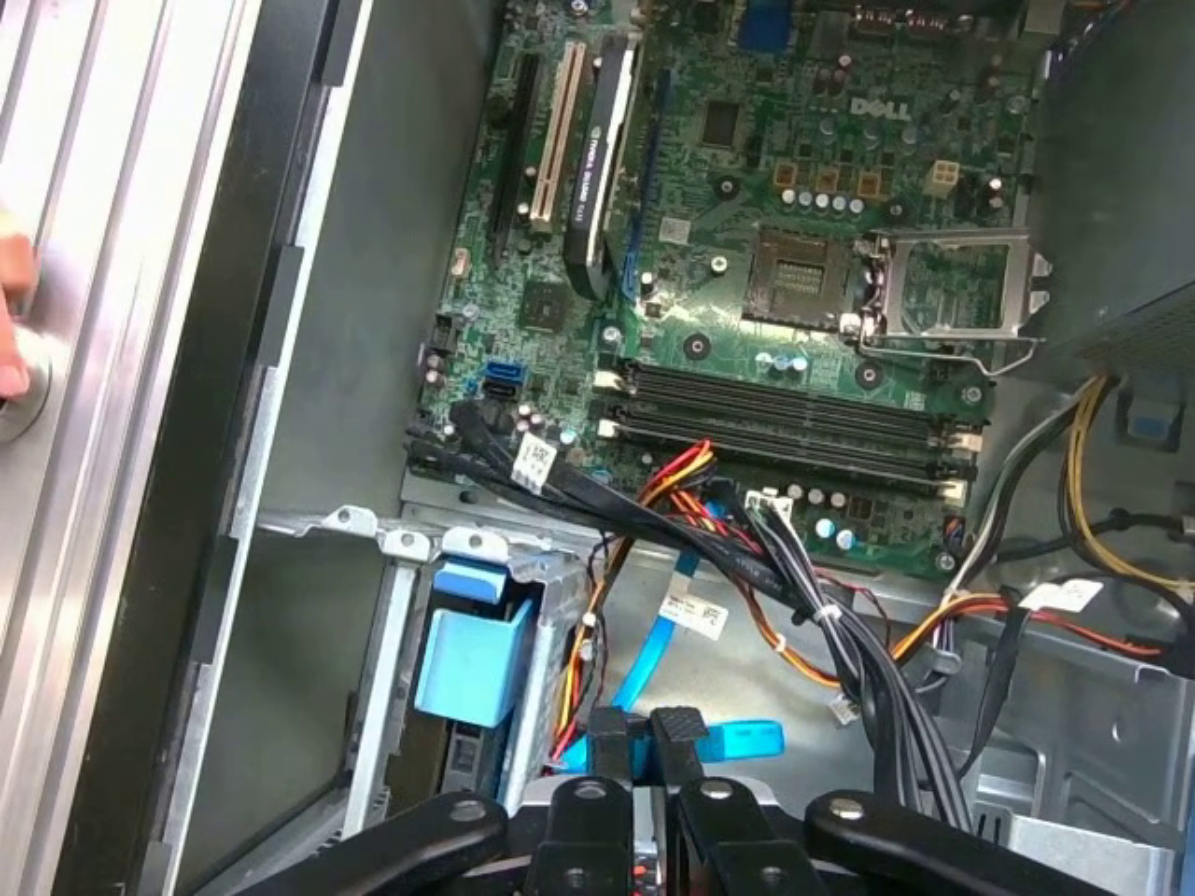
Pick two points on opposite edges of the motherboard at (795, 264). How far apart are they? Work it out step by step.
Actual size ≈ 24.6 cm
Endpoints: (469, 186), (1018, 318)
Apparent size = √((1018 − 469)² + (318 − 186)²) = 565 px
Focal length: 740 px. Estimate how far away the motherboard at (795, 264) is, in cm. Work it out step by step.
Depth = focal length × actual size / apparent size = 740 × 24.6 / 565 = 32.2 cm
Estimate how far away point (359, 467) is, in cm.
29.4
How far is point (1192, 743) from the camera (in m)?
0.164
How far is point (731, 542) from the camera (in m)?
0.271
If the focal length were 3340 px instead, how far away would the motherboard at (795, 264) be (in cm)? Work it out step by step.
Depth = focal length × actual size / apparent size = 3340 × 24.6 / 565 = 145.4 cm
